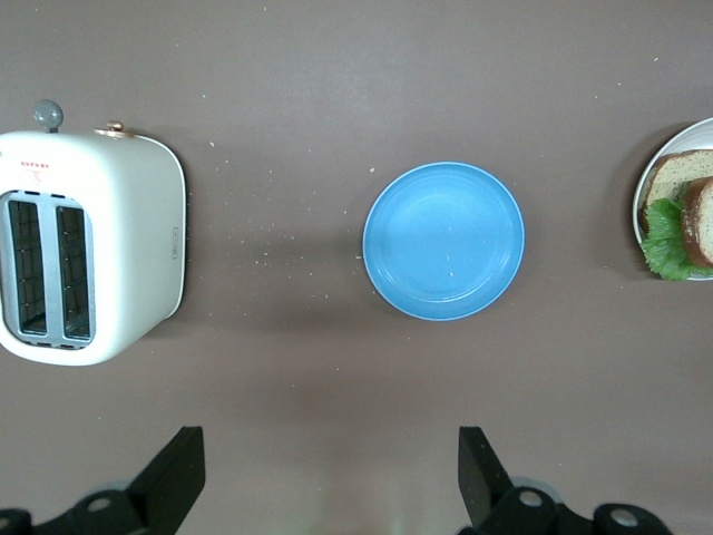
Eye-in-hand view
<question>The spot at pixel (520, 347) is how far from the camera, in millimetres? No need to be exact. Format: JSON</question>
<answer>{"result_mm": 592}</answer>
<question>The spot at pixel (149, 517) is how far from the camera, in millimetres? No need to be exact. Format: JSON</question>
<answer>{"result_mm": 113}</answer>
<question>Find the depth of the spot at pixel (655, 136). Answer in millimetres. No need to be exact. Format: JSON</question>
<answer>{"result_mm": 521}</answer>
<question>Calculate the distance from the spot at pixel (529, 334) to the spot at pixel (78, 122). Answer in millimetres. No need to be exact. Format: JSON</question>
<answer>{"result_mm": 634}</answer>
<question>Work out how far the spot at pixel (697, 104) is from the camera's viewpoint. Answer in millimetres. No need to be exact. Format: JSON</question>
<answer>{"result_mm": 511}</answer>
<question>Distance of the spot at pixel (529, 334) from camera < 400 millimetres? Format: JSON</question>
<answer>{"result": false}</answer>
